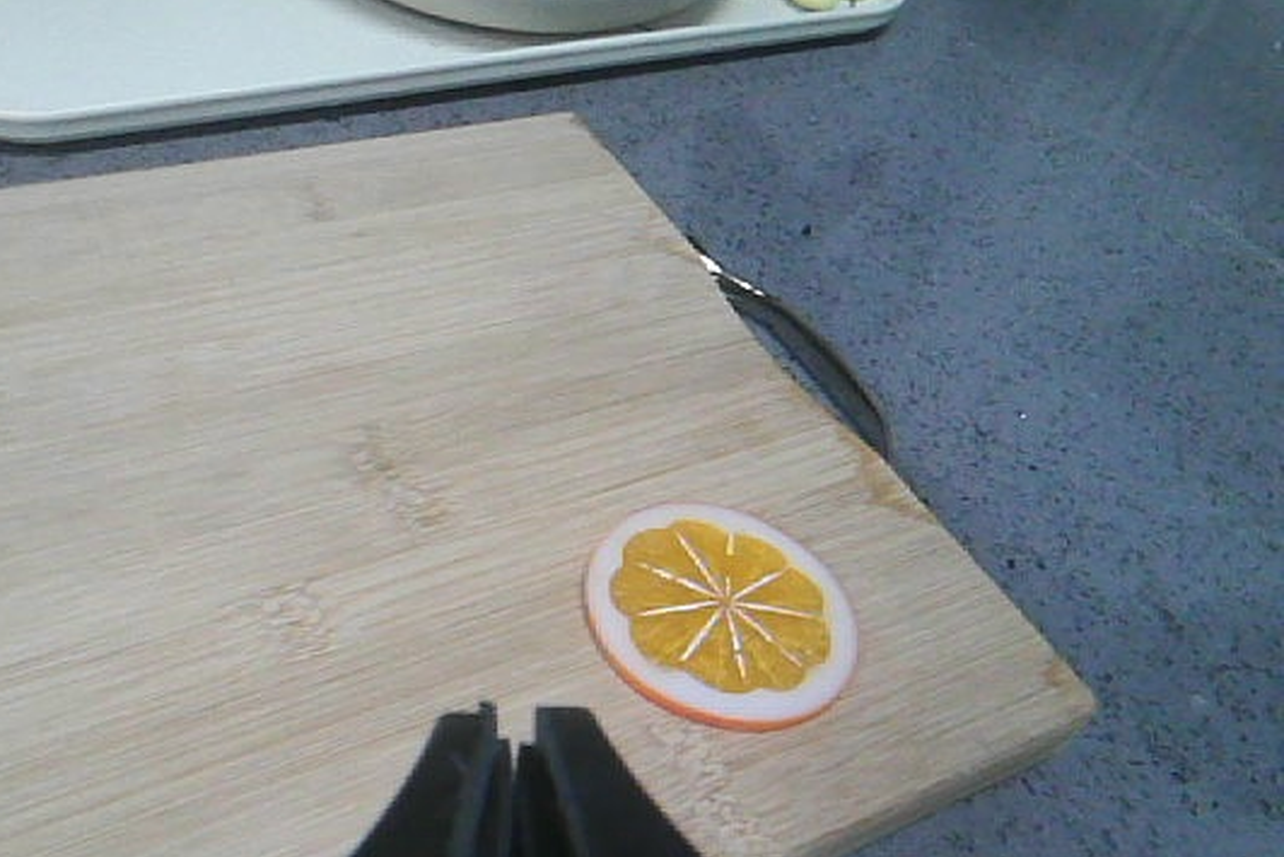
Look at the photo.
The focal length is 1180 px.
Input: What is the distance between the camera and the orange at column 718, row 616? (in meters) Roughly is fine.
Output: About 0.25 meters from the camera.
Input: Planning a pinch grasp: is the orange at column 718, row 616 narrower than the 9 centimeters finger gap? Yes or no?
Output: Yes.
